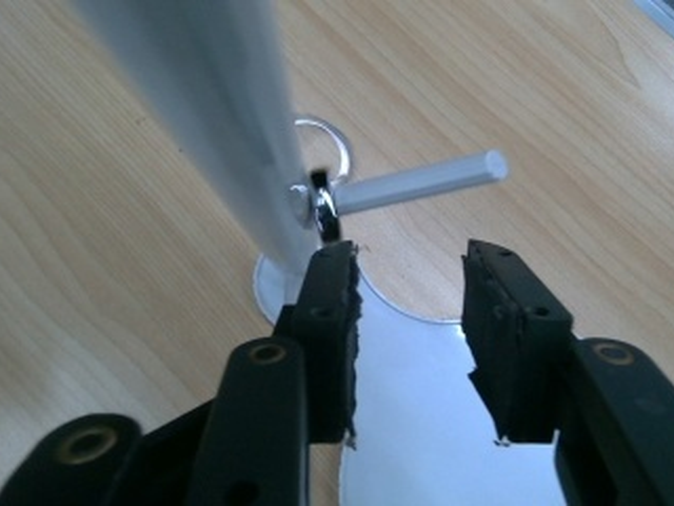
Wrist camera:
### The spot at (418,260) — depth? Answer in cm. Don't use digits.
Twenty-six centimetres.

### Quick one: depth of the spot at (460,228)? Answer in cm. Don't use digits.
Twenty-six centimetres.

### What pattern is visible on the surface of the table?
The table surface displays a light brown wood grain with fine streaks.

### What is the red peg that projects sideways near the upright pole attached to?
The peg is pale grey or white, not red; it is attached to a shiny metal fitting by the pole.

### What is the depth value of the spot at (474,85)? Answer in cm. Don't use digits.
Twenty-eight centimetres.

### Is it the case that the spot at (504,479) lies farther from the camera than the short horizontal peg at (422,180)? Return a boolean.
True

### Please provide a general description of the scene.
The image shows a close view of a stand on a tabletop, with an upright pole, a flat base and a short peg projecting to one side. Shiny metal parts, including a curved piece, are visible where the peg meets the pole. The two dark jaws of a gripper extend into the foreground.

